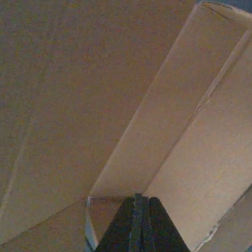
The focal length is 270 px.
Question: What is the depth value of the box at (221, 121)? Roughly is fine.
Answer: 0.19 m.

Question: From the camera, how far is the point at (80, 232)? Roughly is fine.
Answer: 0.22 m.

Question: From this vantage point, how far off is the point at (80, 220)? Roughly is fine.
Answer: 0.22 m.

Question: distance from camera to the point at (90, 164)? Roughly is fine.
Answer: 0.20 m.

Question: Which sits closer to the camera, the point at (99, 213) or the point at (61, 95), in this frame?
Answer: The point at (61, 95).

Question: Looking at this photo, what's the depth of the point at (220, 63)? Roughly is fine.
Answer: 0.19 m.

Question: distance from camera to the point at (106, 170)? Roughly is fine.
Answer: 0.22 m.

